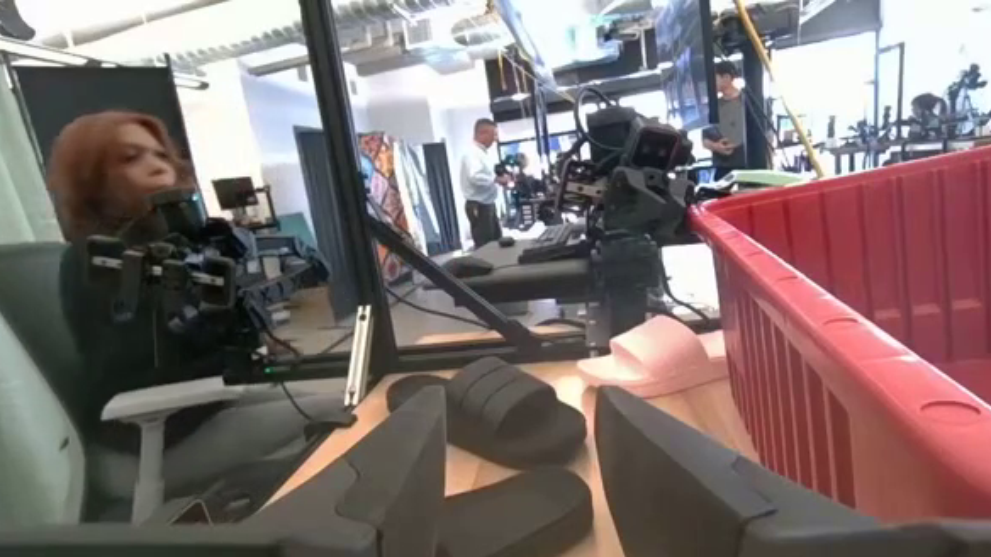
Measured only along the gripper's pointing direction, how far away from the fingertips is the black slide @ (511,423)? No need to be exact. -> The black slide @ (511,423) is 0.34 metres ahead.
